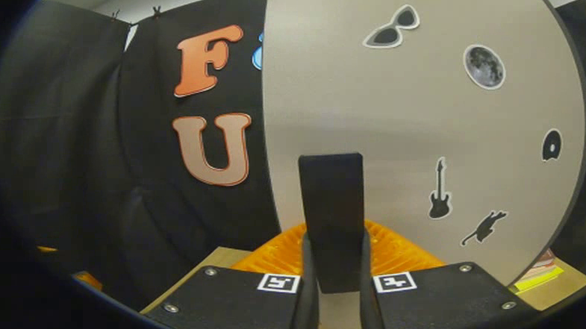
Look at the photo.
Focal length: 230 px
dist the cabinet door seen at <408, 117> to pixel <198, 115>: 76.5 centimetres
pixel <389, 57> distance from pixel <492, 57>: 10.2 centimetres
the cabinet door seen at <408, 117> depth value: 13.9 centimetres
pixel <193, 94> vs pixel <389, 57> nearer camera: pixel <389, 57>
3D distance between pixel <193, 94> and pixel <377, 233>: 81.2 centimetres
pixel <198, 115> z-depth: 75.2 centimetres
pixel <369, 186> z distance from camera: 15.6 centimetres
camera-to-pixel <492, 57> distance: 10.8 centimetres
